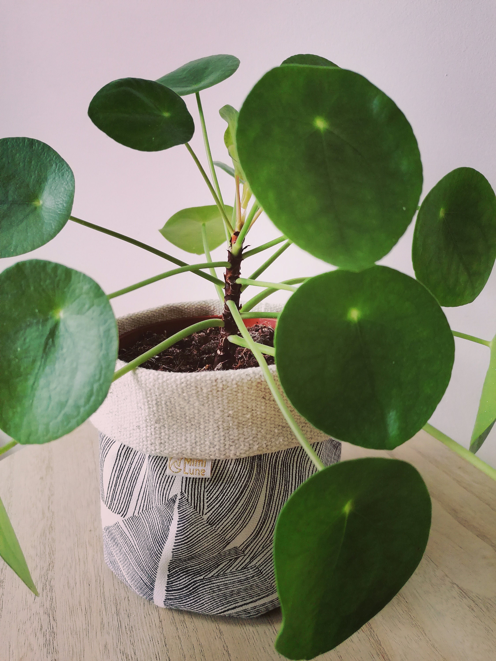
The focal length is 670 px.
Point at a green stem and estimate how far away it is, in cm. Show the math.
Position in the image: (274, 388)
Edge pixels: (228, 301), (319, 470)
Size in pixels = √((319 − 228)² + (470 − 301)²) = 192 px
Actual size ≈ 9.0 cm
Depth = focal length × actual size ÷ size in pixels = 670 × 9.0 ÷ 192 = 31.4 cm
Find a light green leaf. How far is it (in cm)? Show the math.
Position in the image: (329, 161)
Edge pixels: (272, 70), (389, 250)
Size in pixels = √((389 − 272)² + (250 − 70)²) = 215 px
Actual size ≈ 8.9 cm
Depth = focal length × actual size ÷ size in pixels = 670 × 8.9 ÷ 215 = 27.7 cm
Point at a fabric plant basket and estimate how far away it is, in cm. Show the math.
Position in the image: (198, 478)
Edge pixels: (179, 303), (211, 613)
Size in pixels = √((211 − 179)² + (613 − 303)²) = 312 px
Actual size ≈ 17.2 cm
Depth = focal length × actual size ÷ size in pixels = 670 × 17.2 ÷ 312 = 36.9 cm
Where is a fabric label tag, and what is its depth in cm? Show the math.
Position in the image: (189, 467)
Edge pixels: (167, 466), (211, 468)
Size in pixels = √((211 − 167)² + (468 − 466)²) = 44 px
Actual size ≈ 2.3 cm
Depth = focal length × actual size ÷ size in pixels = 670 × 2.3 ÷ 44 = 35.0 cm
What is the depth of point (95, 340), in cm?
27.7
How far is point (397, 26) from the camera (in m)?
0.523
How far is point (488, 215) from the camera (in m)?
0.366
